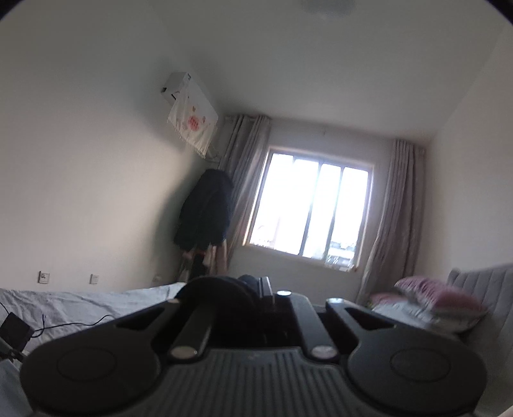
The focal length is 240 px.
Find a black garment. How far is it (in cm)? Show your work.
Location: (205, 215)
Edge pixels: (182, 204), (230, 218)
Apparent span = sqrt((230 - 182)^2 + (218 - 204)^2) = 50 px
Physical span ≈ 54.9 cm
Distance = focal length * physical span / apparent span = 240 * 54.9 / 50 = 263.5 cm
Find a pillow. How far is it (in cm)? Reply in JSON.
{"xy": [437, 297], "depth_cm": 87.2}
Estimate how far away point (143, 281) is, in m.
2.197
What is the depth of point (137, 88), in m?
1.553
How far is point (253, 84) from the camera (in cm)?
225.3
